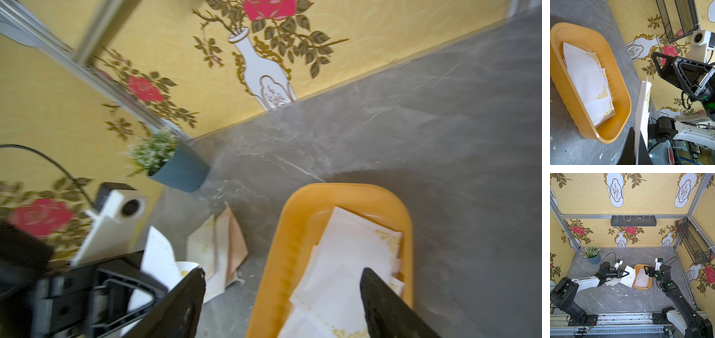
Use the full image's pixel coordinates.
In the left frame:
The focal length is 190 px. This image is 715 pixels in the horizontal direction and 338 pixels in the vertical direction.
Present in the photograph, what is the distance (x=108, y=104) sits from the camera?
678mm

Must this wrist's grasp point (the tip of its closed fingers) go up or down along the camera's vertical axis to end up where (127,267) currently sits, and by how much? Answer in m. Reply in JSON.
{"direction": "down", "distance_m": 0.042}

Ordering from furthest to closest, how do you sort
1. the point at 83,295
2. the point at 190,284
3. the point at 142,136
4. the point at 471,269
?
1. the point at 142,136
2. the point at 471,269
3. the point at 83,295
4. the point at 190,284

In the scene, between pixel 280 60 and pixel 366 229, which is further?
pixel 280 60

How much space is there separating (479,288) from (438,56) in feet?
1.287

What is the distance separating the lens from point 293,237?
296 millimetres

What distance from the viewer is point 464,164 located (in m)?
0.258

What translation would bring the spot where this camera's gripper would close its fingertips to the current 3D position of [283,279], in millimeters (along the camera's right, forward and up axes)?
(9, 174, -93)

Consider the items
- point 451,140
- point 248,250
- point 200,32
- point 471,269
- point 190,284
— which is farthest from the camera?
point 200,32

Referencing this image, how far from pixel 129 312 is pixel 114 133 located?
2.326 feet

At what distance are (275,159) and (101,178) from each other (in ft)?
2.020

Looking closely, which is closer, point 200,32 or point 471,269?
point 471,269

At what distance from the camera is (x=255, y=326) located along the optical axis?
0.227m

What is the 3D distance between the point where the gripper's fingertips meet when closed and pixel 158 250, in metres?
0.159

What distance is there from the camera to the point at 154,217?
0.647 metres

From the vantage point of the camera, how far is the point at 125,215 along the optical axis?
0.210 metres

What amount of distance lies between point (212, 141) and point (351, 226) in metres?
0.578

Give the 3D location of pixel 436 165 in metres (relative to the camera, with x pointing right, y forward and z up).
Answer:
(0.231, 0.276, 0.007)

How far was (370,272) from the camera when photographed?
0.094 m

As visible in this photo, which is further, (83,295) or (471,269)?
(471,269)

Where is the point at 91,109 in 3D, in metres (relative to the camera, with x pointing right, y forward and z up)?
(-0.626, 0.643, 0.190)

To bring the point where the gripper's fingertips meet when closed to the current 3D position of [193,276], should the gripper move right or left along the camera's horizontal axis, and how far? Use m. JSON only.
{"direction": "left", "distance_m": 0.041}

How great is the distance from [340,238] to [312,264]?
0.054 meters

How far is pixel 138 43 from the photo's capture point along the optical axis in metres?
0.551

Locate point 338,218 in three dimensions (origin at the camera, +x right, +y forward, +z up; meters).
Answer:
(0.095, 0.296, -0.069)

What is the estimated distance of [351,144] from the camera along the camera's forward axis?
0.376 meters

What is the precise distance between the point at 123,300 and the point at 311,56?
21.24 inches
